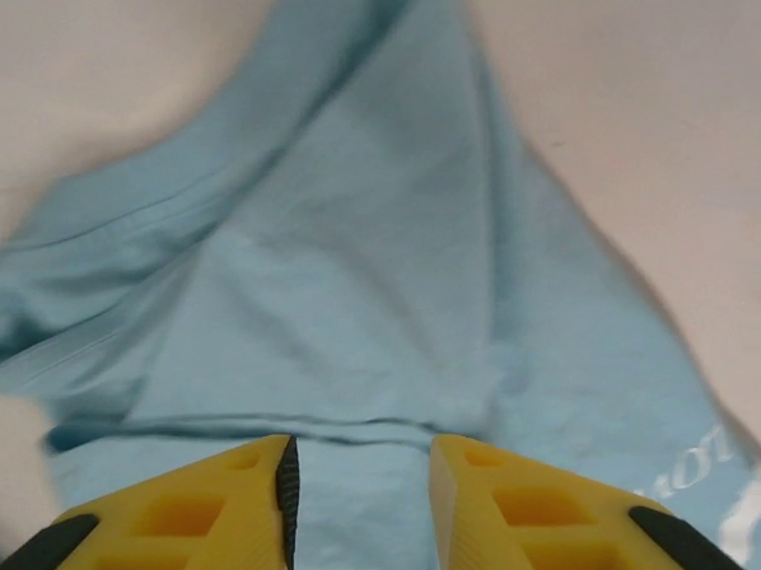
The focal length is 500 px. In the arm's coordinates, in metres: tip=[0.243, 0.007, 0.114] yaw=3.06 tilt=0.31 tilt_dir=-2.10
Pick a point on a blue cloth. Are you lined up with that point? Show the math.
Blue cloth: pixel (344, 265)
Where the gripper would land: (326, 322)
Offset right in the picture ≈ 0.007 m
Offset up in the picture ≈ 0.022 m
Picture right, in the arm's axes = (cos(yaw), sin(yaw)) = (cos(3.06), sin(3.06)) = (-0.997, 0.082)
Picture up, in the arm's axes = (-sin(yaw), cos(yaw)) = (-0.082, -0.997)
Move = offset right × picture right + offset up × picture up = 0.007 × (-0.997, 0.082) + 0.022 × (-0.082, -0.997) = (-0.009, -0.021) m
Target = tip + move = (0.243, 0.007) + (-0.009, -0.021) = (0.234, -0.014) m
Distance to move = √((-0.009)² + (-0.021)²) = 0.023 m
Lined up (within 0.02 m)? 0.023 ≥ 0.02, so no
